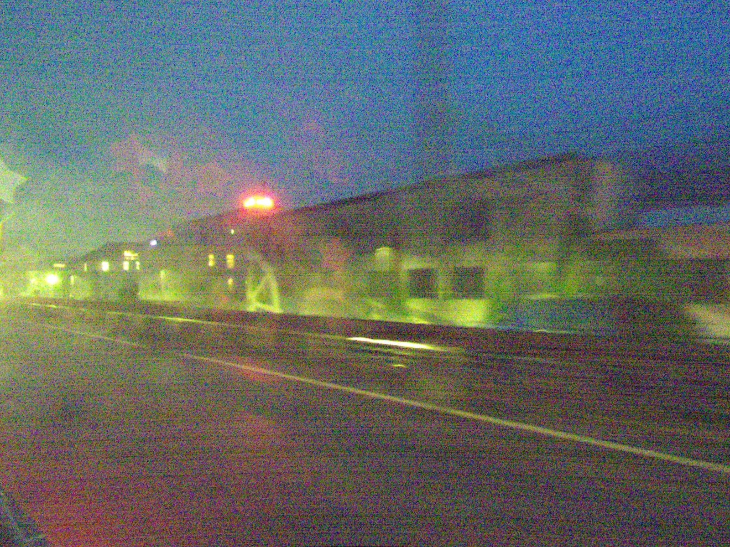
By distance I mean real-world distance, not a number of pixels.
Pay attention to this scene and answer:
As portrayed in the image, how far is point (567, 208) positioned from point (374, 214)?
18.1m

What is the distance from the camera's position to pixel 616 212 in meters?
32.7

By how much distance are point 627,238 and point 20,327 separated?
31477 mm

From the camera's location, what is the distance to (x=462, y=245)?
3722 cm

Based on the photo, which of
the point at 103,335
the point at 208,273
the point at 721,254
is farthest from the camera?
the point at 208,273

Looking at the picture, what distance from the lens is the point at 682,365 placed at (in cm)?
462

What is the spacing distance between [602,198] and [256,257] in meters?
41.2

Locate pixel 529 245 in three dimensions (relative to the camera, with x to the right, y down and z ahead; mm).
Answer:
(11950, -1951, 33285)

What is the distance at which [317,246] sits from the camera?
5011 centimetres

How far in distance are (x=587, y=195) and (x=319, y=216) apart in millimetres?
27677

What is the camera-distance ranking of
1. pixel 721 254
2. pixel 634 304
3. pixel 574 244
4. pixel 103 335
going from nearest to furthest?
pixel 103 335 < pixel 721 254 < pixel 634 304 < pixel 574 244

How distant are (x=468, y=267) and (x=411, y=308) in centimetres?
688

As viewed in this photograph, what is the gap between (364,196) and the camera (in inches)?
1796

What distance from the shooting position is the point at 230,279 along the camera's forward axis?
78141 mm

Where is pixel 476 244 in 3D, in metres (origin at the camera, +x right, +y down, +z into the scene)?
(8.84, -2.24, 36.22)

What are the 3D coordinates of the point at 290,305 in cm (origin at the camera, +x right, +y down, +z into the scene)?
(-879, 364, 5381)

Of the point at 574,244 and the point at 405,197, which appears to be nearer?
the point at 574,244

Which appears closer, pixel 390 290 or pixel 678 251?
pixel 678 251

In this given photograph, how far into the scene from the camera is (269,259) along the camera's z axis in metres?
56.8

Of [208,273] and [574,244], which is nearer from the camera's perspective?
[574,244]

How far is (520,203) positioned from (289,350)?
68.3ft

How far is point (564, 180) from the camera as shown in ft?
103

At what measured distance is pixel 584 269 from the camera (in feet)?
101
